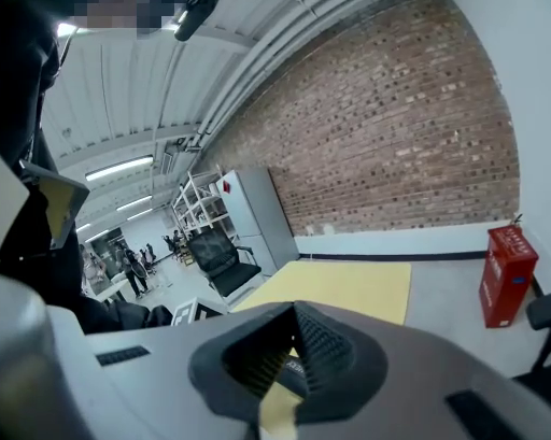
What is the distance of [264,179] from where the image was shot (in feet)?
6.913

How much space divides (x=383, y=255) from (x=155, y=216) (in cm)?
602.9

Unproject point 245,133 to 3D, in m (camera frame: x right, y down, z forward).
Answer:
(-0.458, -1.268, 2.241)

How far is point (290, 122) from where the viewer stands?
66.69 inches

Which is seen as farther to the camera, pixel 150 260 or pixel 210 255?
pixel 150 260

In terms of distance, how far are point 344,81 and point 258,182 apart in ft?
4.802

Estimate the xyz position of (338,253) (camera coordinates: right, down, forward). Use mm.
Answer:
(796, 431, 1949)

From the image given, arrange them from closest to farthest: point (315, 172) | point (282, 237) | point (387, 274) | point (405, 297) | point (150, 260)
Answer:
point (405, 297) → point (387, 274) → point (315, 172) → point (282, 237) → point (150, 260)

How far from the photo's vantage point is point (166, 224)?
16.040ft

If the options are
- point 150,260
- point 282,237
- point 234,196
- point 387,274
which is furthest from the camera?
point 150,260

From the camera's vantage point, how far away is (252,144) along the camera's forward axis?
2244 mm

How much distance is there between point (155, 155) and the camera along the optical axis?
294.6cm

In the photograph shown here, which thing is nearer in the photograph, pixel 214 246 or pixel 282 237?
pixel 214 246

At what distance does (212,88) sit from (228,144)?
929mm

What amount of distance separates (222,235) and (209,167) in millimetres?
2125

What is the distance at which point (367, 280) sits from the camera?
1.613 feet

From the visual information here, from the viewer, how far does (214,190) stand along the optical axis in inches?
116.59

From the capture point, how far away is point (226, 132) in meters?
2.544

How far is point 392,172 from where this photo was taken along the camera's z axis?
3.911 ft

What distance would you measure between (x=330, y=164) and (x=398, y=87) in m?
0.952

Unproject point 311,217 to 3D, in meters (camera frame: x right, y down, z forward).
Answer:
(0.459, -0.027, 2.035)

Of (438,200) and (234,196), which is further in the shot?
(234,196)

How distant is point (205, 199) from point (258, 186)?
1.335 metres
